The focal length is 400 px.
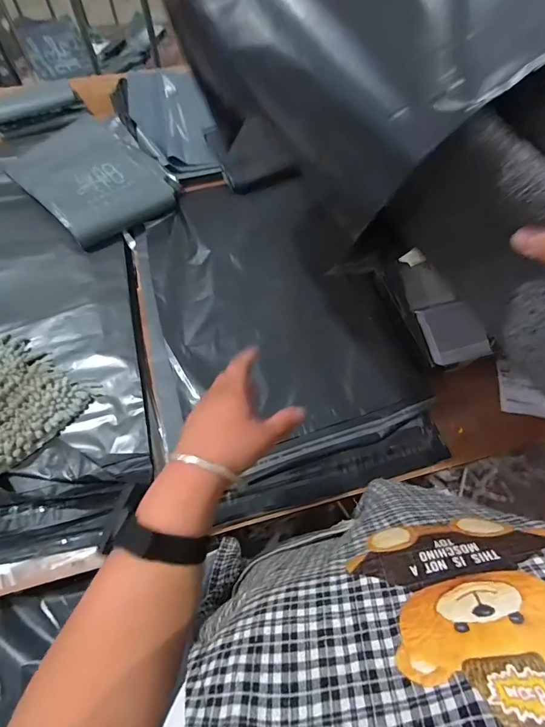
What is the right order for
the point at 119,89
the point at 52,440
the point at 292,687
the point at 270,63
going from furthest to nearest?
1. the point at 119,89
2. the point at 52,440
3. the point at 270,63
4. the point at 292,687

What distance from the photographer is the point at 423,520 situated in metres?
0.27

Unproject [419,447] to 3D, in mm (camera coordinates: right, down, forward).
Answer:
(237, 136, 647)

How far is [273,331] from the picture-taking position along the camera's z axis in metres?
0.72

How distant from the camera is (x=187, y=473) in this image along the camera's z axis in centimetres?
34.8

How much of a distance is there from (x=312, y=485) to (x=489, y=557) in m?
0.42

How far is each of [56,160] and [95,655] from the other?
88.2 centimetres

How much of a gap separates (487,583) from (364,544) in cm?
8.1

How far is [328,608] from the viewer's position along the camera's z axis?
8.14 inches

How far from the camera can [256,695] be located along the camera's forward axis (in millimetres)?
175

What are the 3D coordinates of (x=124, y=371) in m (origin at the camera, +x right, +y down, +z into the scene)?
(-0.250, 0.014, 0.676)

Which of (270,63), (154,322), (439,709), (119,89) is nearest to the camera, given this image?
(439,709)

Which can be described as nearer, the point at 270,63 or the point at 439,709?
the point at 439,709

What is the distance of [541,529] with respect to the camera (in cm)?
23.2

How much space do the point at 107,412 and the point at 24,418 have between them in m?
0.12

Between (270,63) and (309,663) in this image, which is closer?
(309,663)

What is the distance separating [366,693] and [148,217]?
84.3 centimetres

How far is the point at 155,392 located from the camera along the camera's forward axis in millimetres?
689

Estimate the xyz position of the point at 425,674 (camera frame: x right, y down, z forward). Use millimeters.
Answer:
(63, 129, 166)

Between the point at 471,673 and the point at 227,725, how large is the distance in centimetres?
10.2

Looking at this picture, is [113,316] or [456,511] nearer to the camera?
[456,511]

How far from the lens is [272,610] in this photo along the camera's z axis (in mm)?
215

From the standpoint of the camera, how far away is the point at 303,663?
18.3cm
